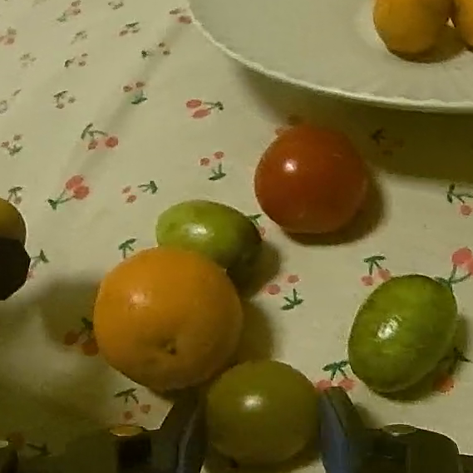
the green fruit at (405, 327) grip opening (m): 0.035
the red tomato at (312, 180) → the orange at (165, 308) length (m): 0.065
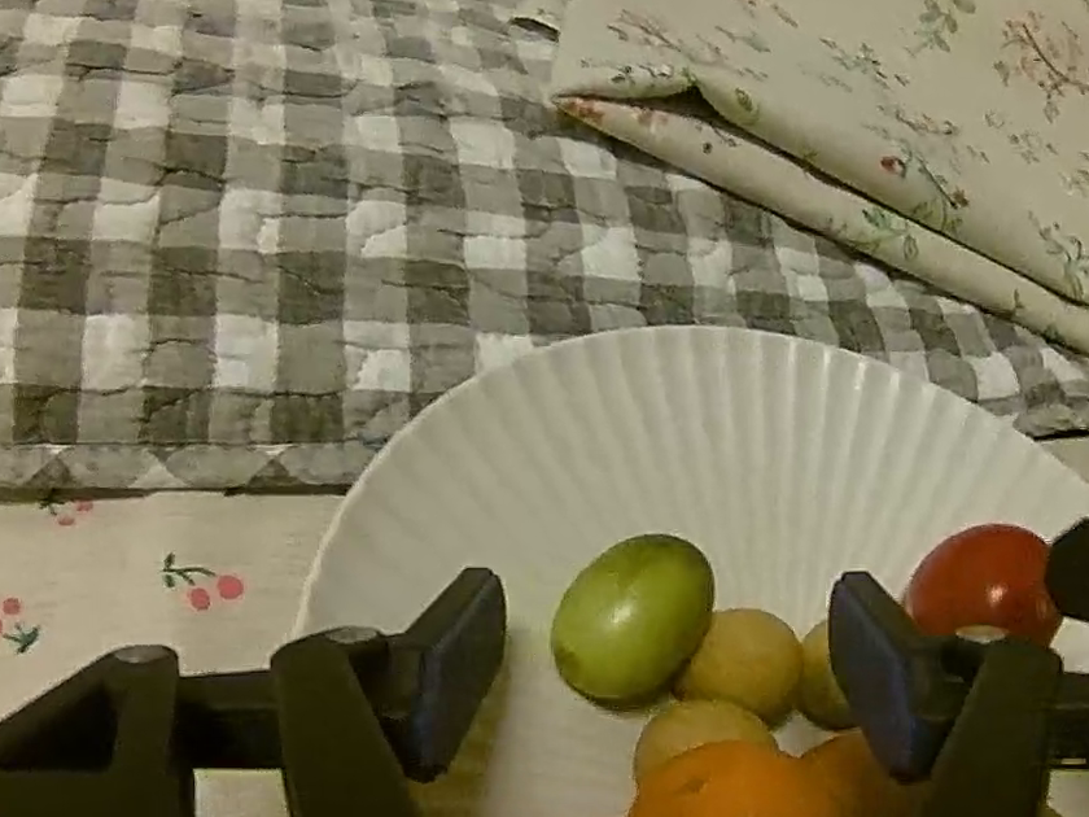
the white fluted plate at (799, 461) → the green fruit at (633, 612) length (m): 0.075
